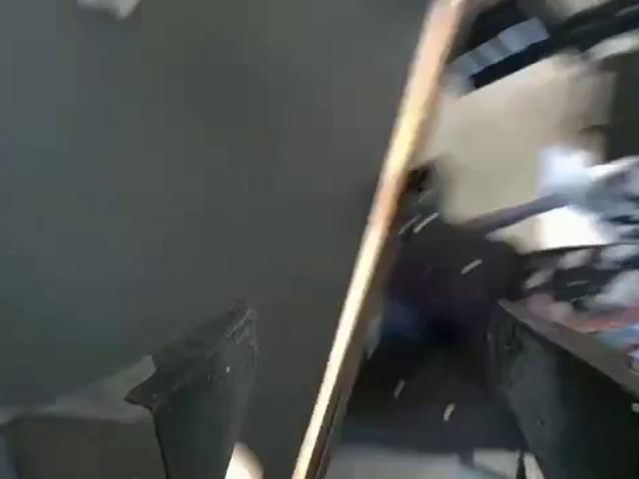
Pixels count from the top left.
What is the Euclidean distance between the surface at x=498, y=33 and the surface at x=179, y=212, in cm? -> Roughly 64.8 cm.
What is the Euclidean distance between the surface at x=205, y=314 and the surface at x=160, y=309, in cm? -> Roughly 3.3 cm.
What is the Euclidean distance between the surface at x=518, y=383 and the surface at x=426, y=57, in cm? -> Roughly 47.6 cm.
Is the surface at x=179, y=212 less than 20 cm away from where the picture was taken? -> No
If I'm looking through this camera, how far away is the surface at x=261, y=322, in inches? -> Somewhere near 13.9 in.
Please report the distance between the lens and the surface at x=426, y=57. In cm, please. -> It's roughly 49.1 cm from the lens.
